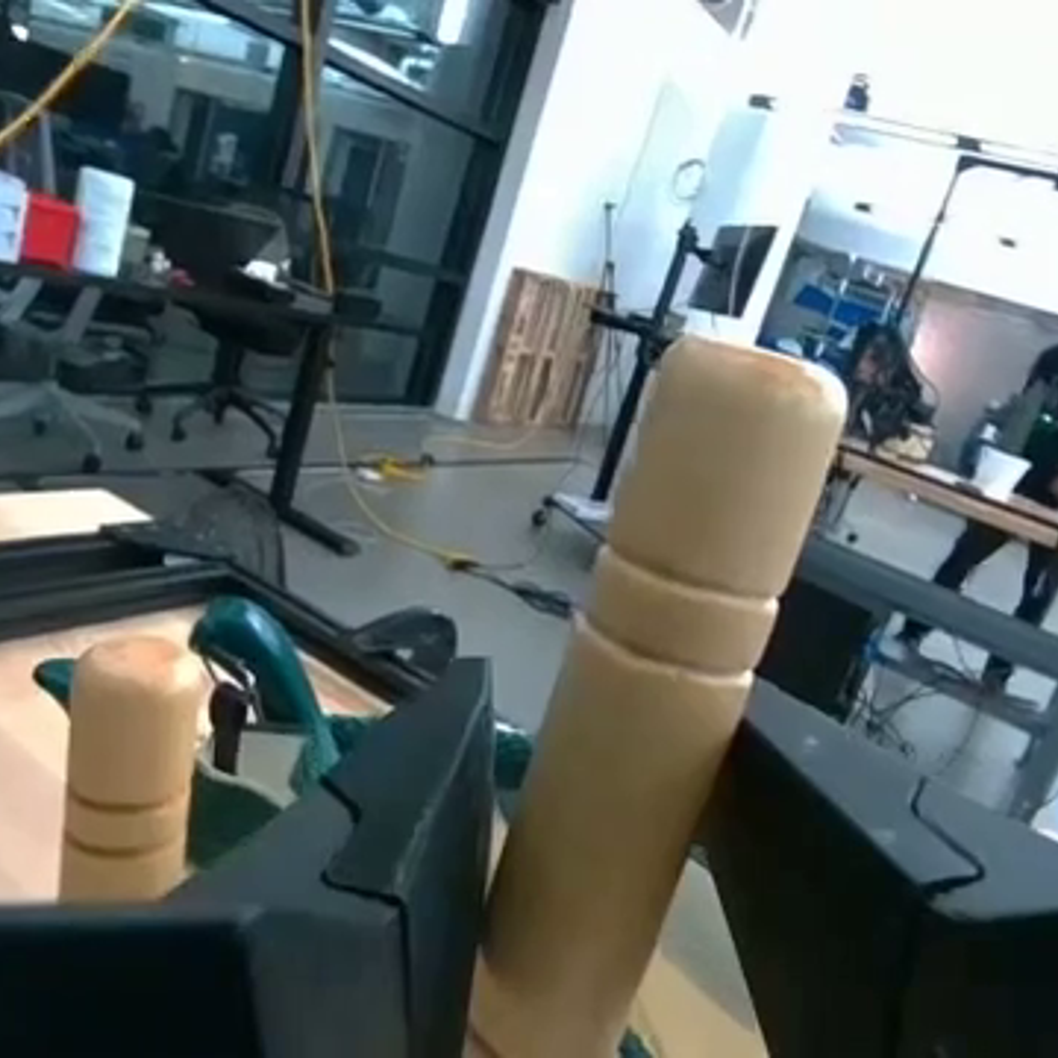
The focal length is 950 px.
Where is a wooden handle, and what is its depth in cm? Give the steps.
Position in the image: (742, 427)
Edges: (559, 678), (729, 735)
Span in pixels = √((729 − 559)² + (735 − 678)²) = 179 px
True span ≈ 1.6 cm
Distance = focal length × true span ÷ span in pixels = 950 × 1.6 ÷ 179 = 8.5 cm
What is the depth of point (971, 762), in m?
2.952
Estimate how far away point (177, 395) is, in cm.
401.4
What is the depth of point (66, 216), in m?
2.022
